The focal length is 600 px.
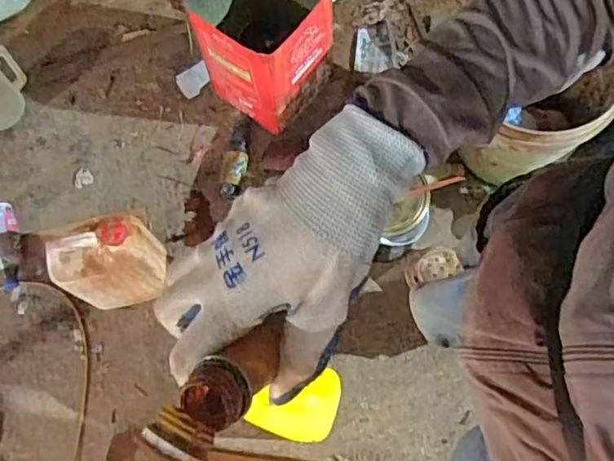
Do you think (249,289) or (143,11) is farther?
(143,11)

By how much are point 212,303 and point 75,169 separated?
128.3 cm

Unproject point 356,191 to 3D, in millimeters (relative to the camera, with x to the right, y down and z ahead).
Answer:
(23, -19, 286)

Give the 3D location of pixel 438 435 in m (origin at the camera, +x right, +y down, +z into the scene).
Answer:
(0.255, 0.390, 1.250)

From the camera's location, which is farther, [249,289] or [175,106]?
[175,106]

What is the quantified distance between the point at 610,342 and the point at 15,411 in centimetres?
127.5

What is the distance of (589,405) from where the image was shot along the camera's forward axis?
0.317m

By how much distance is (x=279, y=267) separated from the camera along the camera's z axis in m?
0.289

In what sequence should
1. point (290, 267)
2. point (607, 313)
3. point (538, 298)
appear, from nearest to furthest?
point (290, 267), point (607, 313), point (538, 298)

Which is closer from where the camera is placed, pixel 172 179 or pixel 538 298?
pixel 538 298

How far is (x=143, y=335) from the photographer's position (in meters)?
1.342

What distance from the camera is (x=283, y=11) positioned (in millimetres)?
1420

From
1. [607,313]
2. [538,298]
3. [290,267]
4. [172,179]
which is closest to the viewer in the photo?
[290,267]

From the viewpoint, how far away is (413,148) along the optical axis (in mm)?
289

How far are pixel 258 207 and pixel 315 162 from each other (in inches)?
1.47

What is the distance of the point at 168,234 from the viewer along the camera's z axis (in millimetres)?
1404

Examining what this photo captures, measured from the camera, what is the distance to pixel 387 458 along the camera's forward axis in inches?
48.83

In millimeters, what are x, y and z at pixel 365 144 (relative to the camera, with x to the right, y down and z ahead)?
(28, -42, 288)

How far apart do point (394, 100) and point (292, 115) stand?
1.155 meters

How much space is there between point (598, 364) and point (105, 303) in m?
1.116

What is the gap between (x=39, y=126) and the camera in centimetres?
147.0

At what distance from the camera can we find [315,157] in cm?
30.6

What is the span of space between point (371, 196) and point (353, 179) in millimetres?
11
